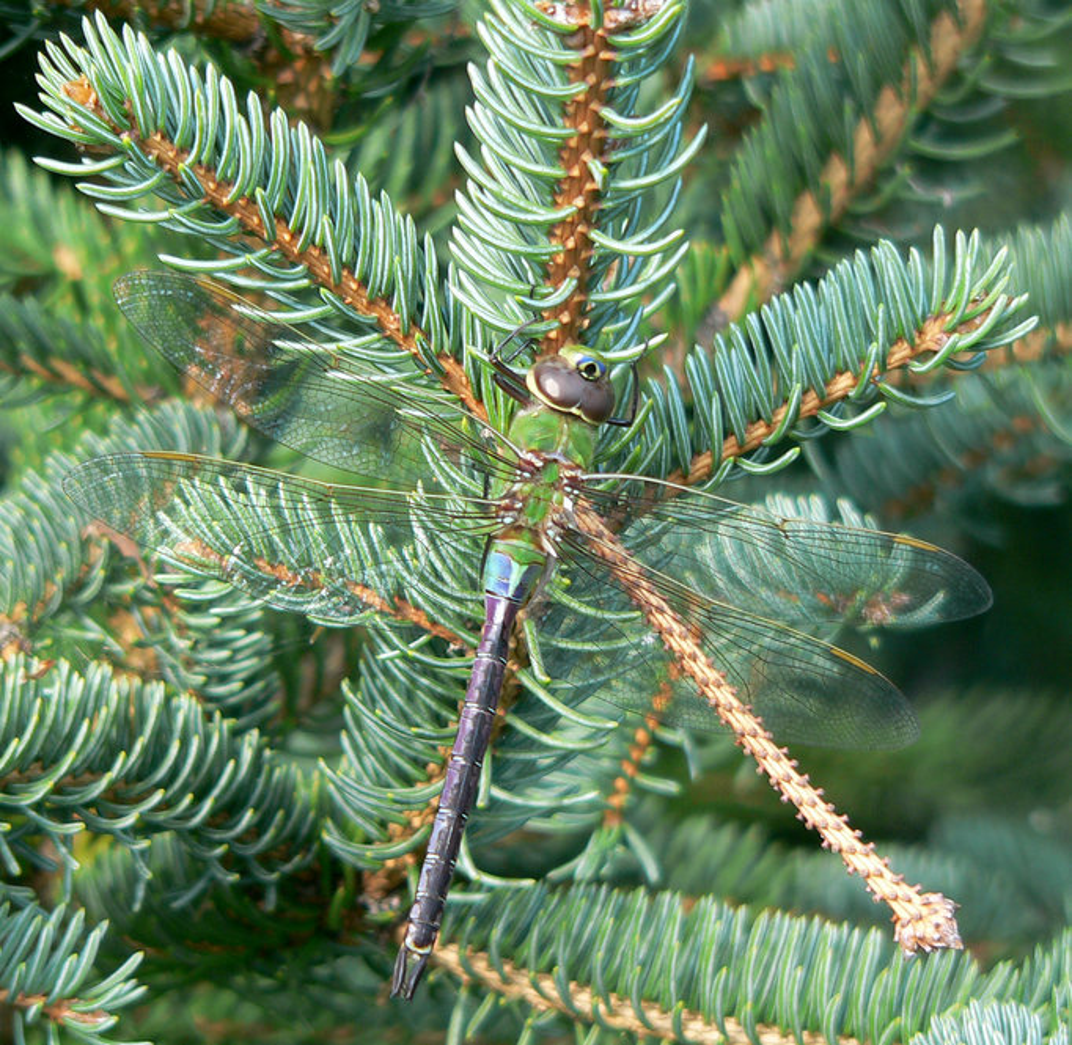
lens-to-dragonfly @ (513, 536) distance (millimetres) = 191
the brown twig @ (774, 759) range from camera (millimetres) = 170
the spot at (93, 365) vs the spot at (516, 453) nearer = spot at (516, 453)
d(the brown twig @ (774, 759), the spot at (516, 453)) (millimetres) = 45
